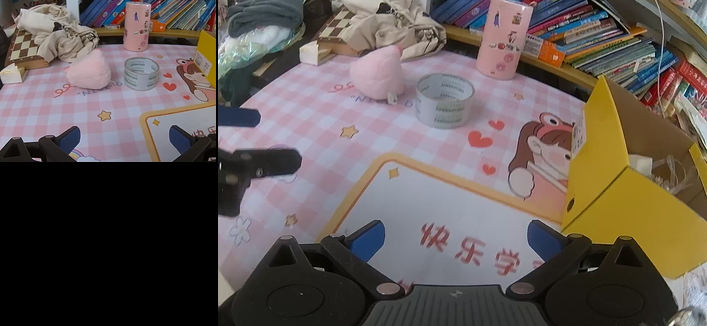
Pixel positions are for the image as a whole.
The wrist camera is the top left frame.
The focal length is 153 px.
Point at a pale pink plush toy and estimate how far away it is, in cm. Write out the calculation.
Location: (89, 70)
Opposite edges: (80, 58), (98, 89)
Span in pixels = √((98 - 80)² + (89 - 58)²) = 36 px
Physical span ≈ 7.8 cm
Distance = focal length × physical span / span in pixels = 153 × 7.8 / 36 = 33.1 cm
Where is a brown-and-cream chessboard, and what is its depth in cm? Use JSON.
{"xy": [23, 45], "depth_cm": 38.1}
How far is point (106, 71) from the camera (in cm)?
31.3
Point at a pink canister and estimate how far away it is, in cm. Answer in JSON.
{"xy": [137, 26], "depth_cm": 45.0}
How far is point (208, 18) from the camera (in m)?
0.62
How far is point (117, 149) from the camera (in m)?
0.23
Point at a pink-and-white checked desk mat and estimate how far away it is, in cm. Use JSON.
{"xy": [47, 105], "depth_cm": 29.8}
